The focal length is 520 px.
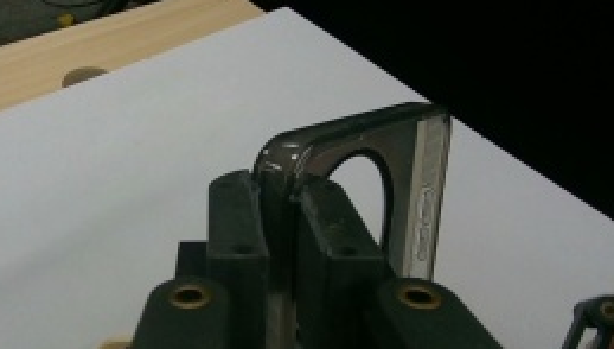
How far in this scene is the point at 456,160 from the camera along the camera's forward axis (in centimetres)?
46.8

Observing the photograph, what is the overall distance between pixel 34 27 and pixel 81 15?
6.13 inches

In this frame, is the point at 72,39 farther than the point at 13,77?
Yes

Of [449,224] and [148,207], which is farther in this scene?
[449,224]

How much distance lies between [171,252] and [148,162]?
0.254ft

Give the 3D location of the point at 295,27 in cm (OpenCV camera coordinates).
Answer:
(-1.4, -15.4, 54.6)

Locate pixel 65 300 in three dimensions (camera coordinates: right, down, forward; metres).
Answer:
(-0.134, 0.070, 0.269)

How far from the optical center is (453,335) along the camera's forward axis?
6.4 cm

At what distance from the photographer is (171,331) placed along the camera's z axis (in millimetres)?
62

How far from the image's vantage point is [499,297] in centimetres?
37.5

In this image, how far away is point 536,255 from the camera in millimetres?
416

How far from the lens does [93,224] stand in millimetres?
308

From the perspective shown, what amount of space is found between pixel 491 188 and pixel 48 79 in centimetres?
38.5

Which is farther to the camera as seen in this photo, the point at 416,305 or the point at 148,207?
the point at 148,207

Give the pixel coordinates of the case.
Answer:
(392,162)

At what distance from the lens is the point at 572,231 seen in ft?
1.47

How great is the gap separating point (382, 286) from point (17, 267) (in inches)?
10.45

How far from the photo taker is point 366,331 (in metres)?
0.08
